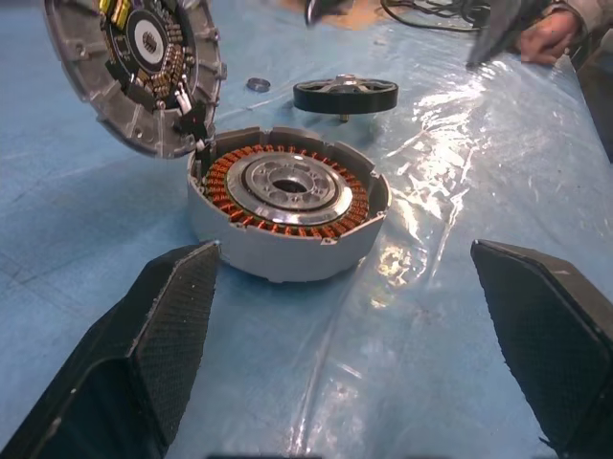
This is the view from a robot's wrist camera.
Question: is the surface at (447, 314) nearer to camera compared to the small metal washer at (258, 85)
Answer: yes

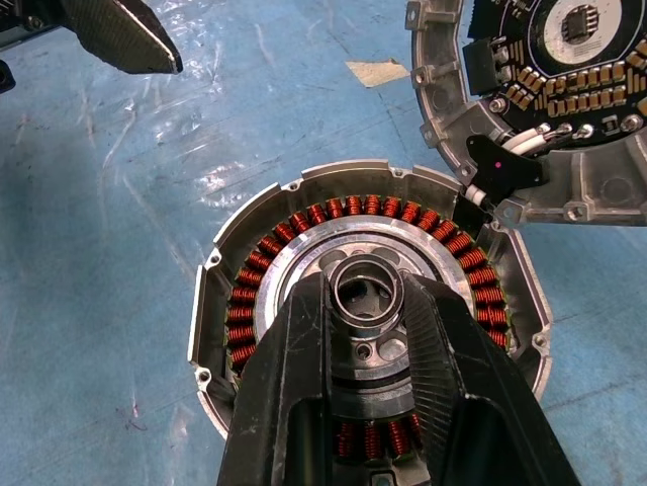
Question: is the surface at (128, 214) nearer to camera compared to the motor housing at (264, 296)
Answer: no

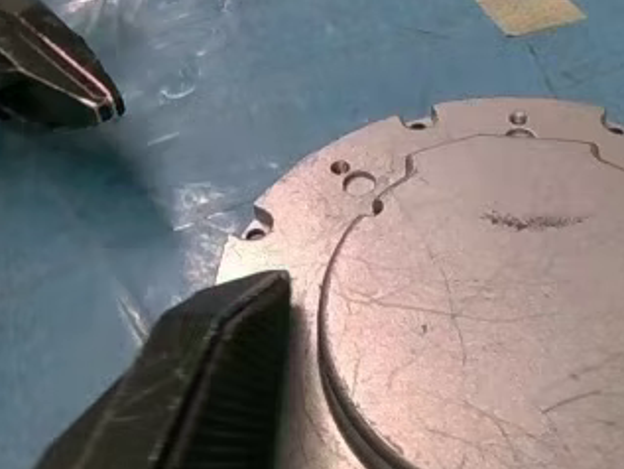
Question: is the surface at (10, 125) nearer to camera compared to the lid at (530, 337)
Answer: no

